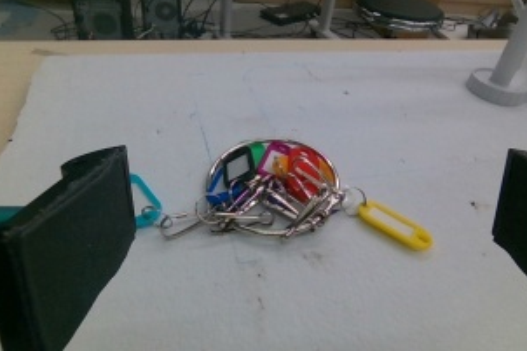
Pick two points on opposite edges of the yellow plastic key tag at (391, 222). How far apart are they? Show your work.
Real size: about 4.7 cm
Endpoints: (360, 204), (430, 245)
Size in the image = sqrt((430 - 360)^2 + (245 - 204)^2) = 81 px
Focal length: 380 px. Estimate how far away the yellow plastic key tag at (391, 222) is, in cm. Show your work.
Distance = focal length * real size / size in the image = 380 * 4.7 / 81 = 22.0 cm
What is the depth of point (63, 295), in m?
0.061
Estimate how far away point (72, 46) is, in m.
0.422
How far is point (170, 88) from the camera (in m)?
0.338
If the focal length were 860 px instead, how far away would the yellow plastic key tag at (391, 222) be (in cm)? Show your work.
Distance = focal length * real size / size in the image = 860 * 4.7 / 81 = 49.9 cm
